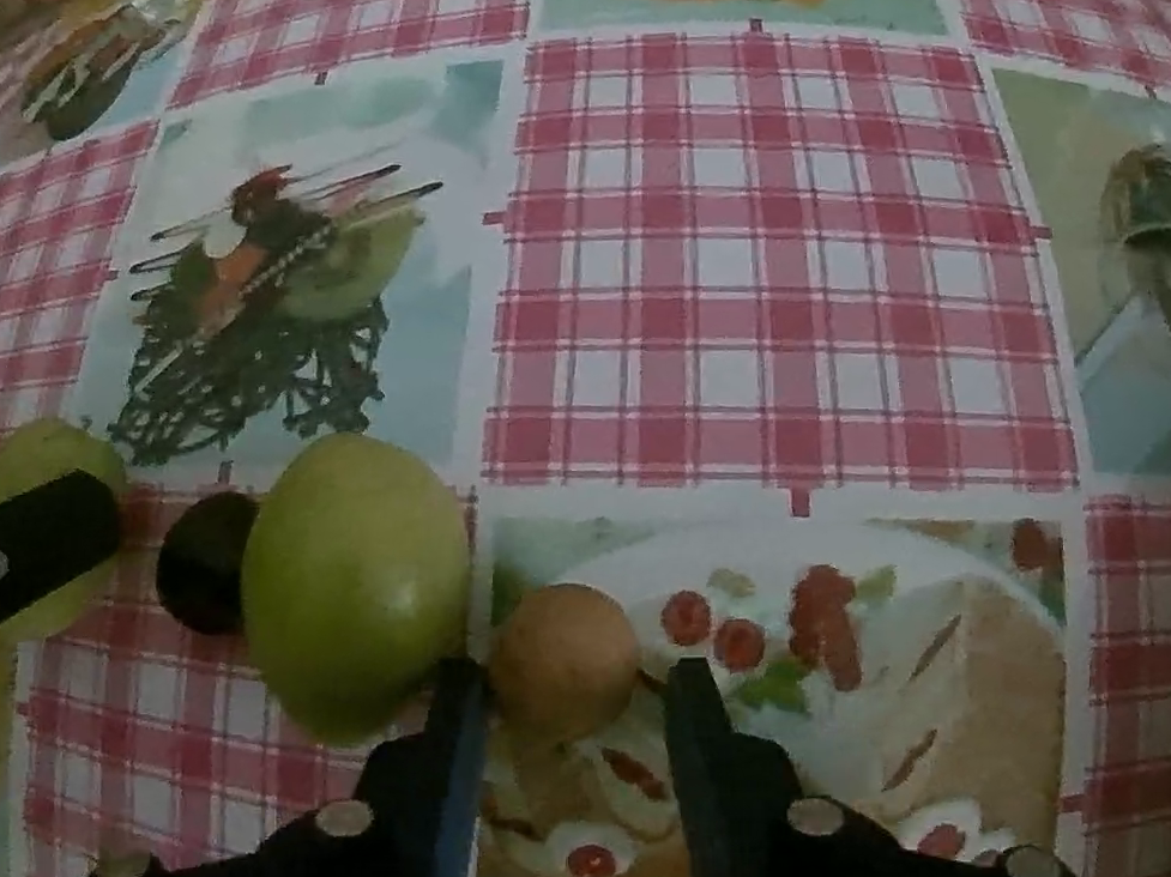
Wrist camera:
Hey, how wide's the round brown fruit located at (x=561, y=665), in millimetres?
~25 millimetres.
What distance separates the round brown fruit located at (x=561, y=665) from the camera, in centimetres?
~11.9 centimetres.
